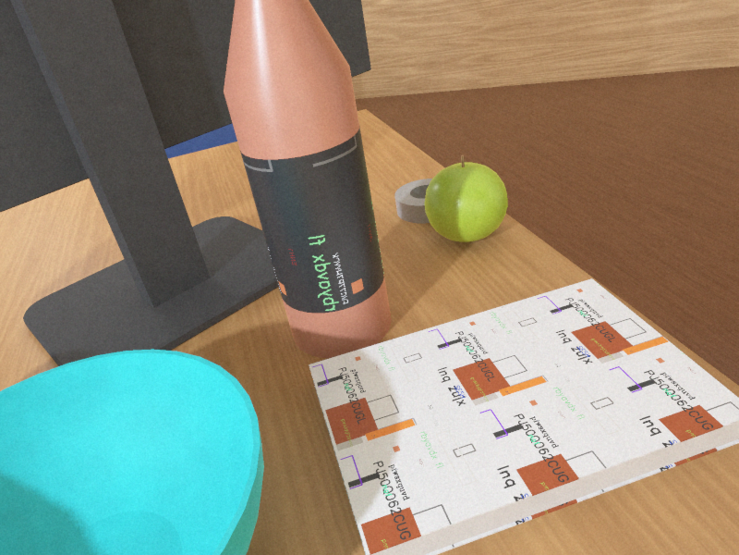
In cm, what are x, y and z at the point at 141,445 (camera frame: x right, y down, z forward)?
(-13.3, 9.8, 33.8)

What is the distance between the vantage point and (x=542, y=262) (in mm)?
474

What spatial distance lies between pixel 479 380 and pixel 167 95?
333 millimetres

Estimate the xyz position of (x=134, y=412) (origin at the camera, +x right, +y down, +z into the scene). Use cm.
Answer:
(-13.8, 7.9, 34.0)

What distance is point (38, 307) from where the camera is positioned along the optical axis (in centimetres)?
51.8

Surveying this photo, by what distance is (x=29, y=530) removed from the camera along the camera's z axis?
312mm

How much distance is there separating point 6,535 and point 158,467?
8.0cm

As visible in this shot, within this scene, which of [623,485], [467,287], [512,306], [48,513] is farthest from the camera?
[467,287]

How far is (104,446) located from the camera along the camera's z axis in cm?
33.8

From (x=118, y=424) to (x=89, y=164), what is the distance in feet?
0.648

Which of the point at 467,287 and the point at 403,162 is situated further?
the point at 403,162

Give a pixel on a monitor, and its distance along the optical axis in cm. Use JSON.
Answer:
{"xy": [116, 144], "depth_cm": 42.7}

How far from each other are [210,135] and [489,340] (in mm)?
1672

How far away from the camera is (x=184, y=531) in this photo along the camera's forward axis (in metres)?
0.304

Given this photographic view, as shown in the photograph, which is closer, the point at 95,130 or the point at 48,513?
the point at 48,513

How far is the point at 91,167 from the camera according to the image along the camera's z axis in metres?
0.424

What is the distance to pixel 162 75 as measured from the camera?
460 millimetres

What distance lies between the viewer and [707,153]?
217.5 cm
